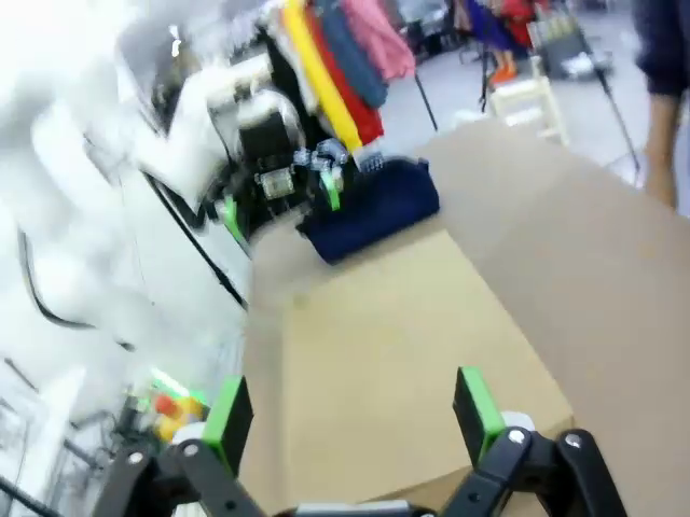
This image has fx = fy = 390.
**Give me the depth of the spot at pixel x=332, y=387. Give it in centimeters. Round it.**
That's 30 cm.

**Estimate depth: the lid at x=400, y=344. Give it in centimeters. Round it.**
Its depth is about 30 cm.

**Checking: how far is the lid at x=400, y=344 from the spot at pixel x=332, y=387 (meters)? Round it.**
Somewhere around 0.06 m.

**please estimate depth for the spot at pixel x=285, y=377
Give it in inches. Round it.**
The camera is 13 in from the spot at pixel x=285, y=377.

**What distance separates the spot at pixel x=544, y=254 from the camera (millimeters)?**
I'd say 406 mm.

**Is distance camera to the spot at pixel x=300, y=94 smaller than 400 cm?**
Yes.

